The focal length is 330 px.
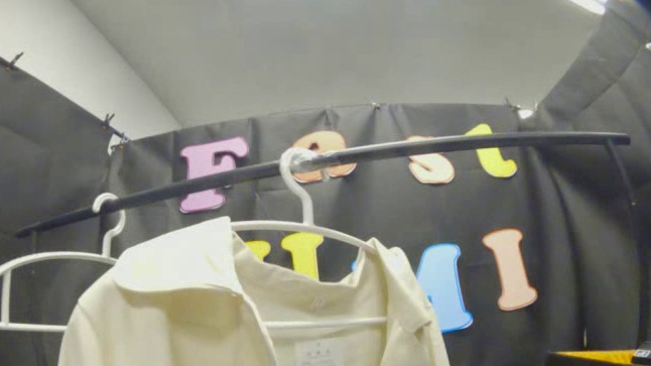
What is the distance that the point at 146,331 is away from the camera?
0.542ft

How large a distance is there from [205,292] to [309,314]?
0.454 ft

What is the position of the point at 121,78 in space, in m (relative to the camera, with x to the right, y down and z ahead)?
(-1.444, -0.989, 1.972)

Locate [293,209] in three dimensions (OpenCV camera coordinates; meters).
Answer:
(-0.109, 0.102, 1.109)

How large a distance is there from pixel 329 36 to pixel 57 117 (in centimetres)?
201.8

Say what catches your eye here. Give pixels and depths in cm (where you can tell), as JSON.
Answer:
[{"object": "black rail", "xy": [421, 147], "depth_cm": 34.8}, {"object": "white hanger", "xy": [310, 227]}]

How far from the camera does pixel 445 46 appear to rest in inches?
89.80

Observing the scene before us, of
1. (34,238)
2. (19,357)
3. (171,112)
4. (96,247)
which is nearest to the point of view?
(34,238)

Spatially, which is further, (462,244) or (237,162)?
(237,162)

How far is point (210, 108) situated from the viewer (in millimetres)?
2914

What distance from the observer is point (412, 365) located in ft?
0.907

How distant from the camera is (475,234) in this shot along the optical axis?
0.944 meters

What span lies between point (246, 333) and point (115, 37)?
2.728 metres

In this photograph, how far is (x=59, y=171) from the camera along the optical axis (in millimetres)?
916

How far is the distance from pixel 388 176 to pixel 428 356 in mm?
872

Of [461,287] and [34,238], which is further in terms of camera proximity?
[461,287]

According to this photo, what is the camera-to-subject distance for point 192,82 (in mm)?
2566

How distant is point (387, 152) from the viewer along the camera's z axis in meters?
0.352
